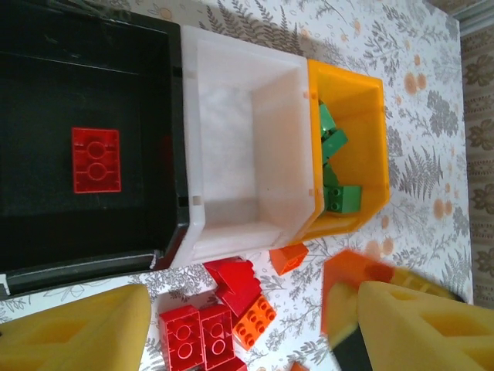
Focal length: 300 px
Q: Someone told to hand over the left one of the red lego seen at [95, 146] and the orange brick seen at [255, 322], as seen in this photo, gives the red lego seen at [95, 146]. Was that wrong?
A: no
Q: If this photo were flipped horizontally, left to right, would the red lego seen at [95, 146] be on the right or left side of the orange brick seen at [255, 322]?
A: right
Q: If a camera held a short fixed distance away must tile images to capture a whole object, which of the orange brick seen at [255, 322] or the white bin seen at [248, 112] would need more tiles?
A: the white bin
